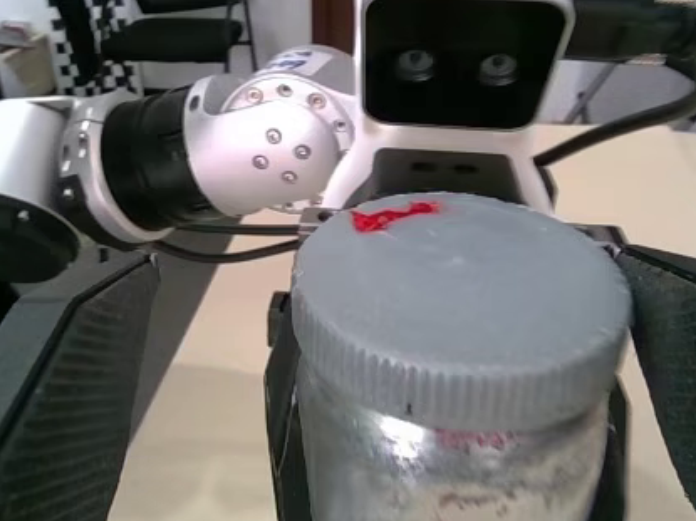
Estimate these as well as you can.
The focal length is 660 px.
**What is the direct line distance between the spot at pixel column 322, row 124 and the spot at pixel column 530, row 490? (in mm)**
Approximately 182 mm

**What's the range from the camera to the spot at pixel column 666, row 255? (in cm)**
Approximately 9.2 cm

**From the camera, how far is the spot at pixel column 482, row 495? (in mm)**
Approximately 80 mm

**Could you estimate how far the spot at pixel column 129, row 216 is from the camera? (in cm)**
Approximately 27.8 cm

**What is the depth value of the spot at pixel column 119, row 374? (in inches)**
Approximately 3.2 in

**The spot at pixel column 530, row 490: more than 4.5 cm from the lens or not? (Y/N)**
Y

